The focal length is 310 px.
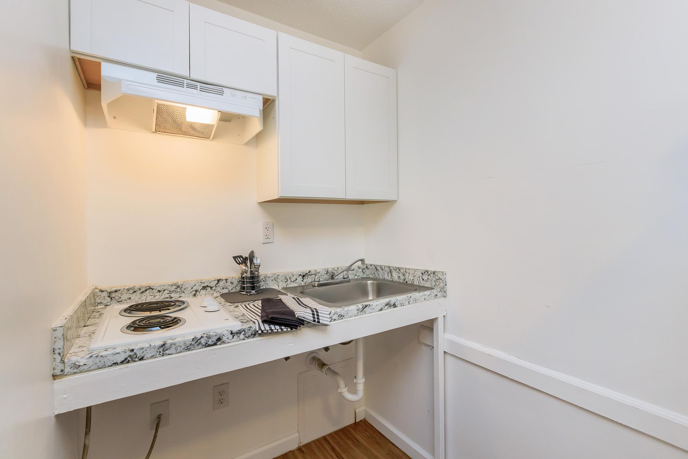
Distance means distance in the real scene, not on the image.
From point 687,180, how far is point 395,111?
4.38 ft

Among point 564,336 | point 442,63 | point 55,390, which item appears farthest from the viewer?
point 442,63

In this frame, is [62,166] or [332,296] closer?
[62,166]

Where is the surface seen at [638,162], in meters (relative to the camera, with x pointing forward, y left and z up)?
(0.98, -0.93, 0.21)

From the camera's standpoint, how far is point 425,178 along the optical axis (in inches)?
68.0

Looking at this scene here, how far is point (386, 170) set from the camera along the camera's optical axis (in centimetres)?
185

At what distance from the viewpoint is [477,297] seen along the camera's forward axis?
146 centimetres

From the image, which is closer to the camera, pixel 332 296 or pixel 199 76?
pixel 199 76

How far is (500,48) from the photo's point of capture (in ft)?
4.45

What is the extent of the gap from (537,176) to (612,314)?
0.55 m

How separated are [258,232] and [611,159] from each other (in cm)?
160

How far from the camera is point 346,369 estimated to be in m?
2.09

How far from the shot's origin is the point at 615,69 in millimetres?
1026

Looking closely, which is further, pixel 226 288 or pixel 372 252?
pixel 372 252

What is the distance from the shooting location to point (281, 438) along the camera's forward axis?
5.90 feet

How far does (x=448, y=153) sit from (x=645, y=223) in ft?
2.73

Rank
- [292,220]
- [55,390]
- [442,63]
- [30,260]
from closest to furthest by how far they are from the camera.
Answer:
[30,260] → [55,390] → [442,63] → [292,220]

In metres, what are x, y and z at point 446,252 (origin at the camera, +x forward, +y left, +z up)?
(1.61, -0.53, -0.12)

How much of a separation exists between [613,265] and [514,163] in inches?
20.4

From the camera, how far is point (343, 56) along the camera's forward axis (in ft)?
5.51

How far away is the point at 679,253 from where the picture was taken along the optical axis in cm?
91

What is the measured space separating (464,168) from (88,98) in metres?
1.72

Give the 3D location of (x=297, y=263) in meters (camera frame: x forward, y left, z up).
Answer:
(1.93, 0.29, -0.21)
